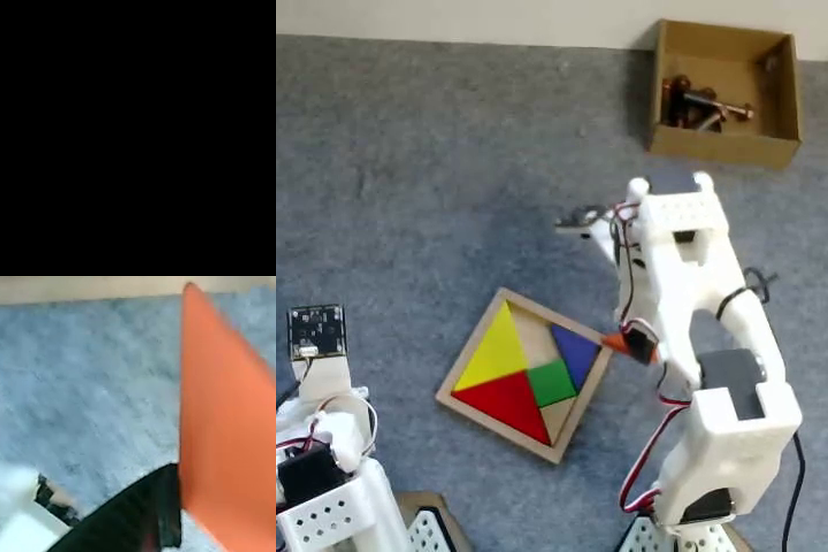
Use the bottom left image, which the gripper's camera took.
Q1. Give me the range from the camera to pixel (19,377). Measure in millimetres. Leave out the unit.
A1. 198

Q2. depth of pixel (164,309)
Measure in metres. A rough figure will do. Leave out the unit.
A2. 0.15

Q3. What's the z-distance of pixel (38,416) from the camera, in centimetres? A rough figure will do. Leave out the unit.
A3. 21

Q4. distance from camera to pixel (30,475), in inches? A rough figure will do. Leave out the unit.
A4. 9

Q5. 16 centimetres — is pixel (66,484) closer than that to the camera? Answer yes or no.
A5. no

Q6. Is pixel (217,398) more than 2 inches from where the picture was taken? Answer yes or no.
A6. yes

